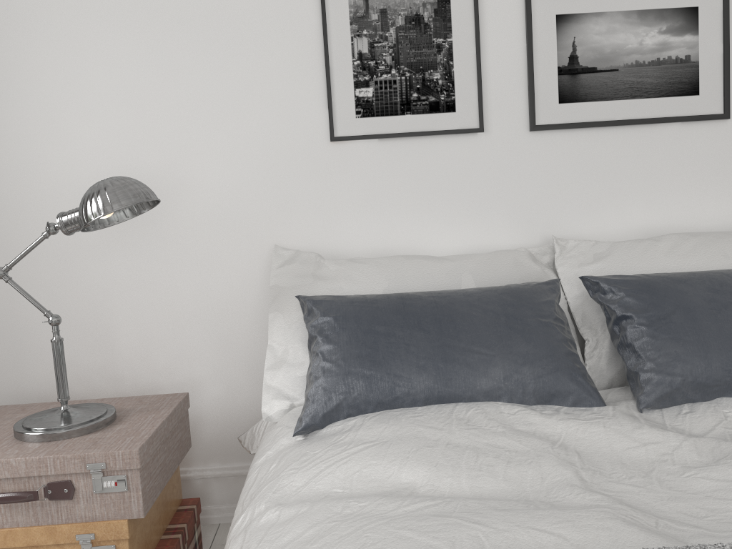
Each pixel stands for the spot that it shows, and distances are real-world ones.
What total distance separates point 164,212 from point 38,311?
1.89 ft

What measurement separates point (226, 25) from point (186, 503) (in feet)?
5.35

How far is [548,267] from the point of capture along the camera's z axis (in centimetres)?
218

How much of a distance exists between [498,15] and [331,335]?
4.26ft

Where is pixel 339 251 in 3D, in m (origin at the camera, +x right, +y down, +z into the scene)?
(-0.10, -0.08, 2.28)

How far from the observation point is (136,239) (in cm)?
226

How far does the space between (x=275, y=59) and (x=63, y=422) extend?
1349 mm

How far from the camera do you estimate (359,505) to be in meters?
1.24

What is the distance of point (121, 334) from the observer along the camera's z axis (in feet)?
7.51

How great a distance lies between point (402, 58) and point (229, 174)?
731mm

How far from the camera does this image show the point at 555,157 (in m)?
2.27

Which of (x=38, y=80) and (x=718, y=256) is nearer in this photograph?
(x=718, y=256)

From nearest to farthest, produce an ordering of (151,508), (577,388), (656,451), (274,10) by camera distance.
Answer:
(656,451) < (577,388) < (151,508) < (274,10)

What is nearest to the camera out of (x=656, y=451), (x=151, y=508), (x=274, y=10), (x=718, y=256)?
(x=656, y=451)

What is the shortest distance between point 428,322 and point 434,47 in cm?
104

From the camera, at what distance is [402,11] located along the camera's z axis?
7.22 feet

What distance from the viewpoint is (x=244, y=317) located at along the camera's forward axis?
2.30m

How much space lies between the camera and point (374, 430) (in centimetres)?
154

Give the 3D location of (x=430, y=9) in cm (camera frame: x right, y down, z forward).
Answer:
(22, -92, 220)

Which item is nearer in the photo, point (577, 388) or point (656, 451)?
point (656, 451)

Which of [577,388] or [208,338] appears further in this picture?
[208,338]

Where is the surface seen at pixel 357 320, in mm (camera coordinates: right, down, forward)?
(-23, 129, 1772)

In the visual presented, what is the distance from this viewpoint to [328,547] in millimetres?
1097
